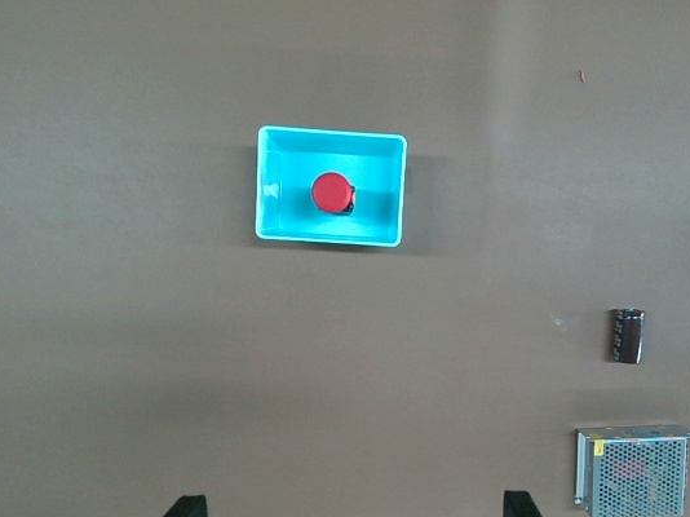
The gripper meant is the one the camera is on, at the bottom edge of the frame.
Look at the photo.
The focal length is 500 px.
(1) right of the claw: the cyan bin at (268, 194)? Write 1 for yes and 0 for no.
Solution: 0
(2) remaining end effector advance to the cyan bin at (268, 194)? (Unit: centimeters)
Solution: 37
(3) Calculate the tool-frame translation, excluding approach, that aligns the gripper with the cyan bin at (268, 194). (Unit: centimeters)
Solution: left by 12; up by 16
